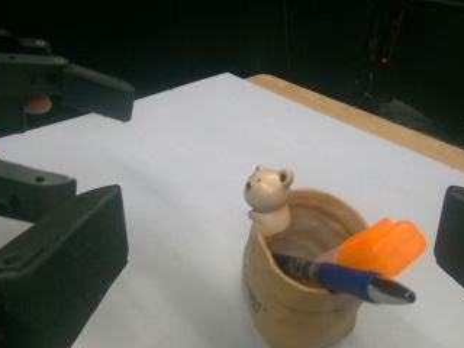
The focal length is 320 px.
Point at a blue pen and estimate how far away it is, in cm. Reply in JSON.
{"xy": [358, 283], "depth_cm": 12.0}
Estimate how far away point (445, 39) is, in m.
1.582
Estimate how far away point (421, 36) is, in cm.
171.3
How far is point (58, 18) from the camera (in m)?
0.845
